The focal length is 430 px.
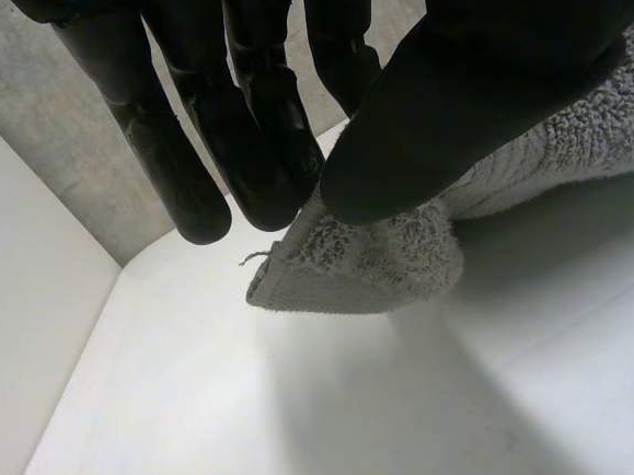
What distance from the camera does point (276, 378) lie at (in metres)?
0.249

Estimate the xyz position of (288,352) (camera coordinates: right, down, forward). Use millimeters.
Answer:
(-17, 70, 262)

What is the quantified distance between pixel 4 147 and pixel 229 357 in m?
0.502

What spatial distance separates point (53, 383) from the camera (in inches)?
15.88

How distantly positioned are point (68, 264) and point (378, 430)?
0.502 m

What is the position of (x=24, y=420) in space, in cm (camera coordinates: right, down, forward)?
(-24.2, 15.2, 35.4)

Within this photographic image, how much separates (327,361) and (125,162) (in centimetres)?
52.1

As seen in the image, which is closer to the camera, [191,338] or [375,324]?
[375,324]

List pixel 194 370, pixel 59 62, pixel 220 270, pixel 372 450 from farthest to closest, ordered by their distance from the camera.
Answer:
pixel 59 62 > pixel 220 270 > pixel 194 370 > pixel 372 450

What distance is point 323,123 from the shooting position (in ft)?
2.197

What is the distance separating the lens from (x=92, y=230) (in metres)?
0.651

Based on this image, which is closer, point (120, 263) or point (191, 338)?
point (191, 338)

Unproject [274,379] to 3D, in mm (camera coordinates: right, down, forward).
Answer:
(-25, 82, 249)

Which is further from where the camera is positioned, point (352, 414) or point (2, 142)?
point (2, 142)

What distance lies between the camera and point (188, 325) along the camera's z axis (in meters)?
0.372

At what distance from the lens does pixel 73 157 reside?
61.3cm

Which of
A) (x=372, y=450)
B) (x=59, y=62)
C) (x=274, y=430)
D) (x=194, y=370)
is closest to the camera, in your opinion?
(x=372, y=450)

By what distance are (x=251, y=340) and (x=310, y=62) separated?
18.64 inches

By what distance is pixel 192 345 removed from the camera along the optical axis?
34.1 centimetres

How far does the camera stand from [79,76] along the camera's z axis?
57.8 cm

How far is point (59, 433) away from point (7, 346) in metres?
0.104

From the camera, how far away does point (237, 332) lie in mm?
317

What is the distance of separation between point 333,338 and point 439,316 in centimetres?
6.5
